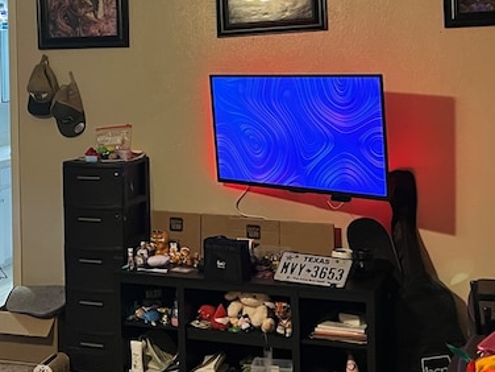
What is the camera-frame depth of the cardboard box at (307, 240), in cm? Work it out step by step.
Edges: (279, 237), (334, 240)
Physical size parallel to the image plane ≈ 25.0 cm
Size in pixels = √((334 - 279)² + (240 - 237)²) = 55 px
Focal length ≈ 840 px
Depth = focal length · physical size / size in pixels = 840 · 25.0 / 55 = 381.8 cm
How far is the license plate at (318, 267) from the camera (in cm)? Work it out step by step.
Edges: (277, 266), (349, 273)
Physical size parallel to the image plane ≈ 30.0 cm
Size in pixels = √((349 - 277)² + (273 - 266)²) = 72 px
Depth = focal length · physical size / size in pixels = 840 · 30.0 / 72 = 350.0 cm
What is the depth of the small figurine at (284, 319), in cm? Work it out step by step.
Edges: (283, 301), (284, 336)
Physical size parallel to the image plane ≈ 14.4 cm
Size in pixels = √((284 - 283)² + (336 - 301)²) = 35 px
Depth = focal length · physical size / size in pixels = 840 · 14.4 / 35 = 345.6 cm
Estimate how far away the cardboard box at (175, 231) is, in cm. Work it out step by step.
Edges: (151, 229), (201, 229)
Physical size parallel to the image plane ≈ 24.3 cm
Size in pixels = 201 - 151 = 50 px
Depth = focal length · physical size / size in pixels = 840 · 24.3 / 50 = 408.2 cm
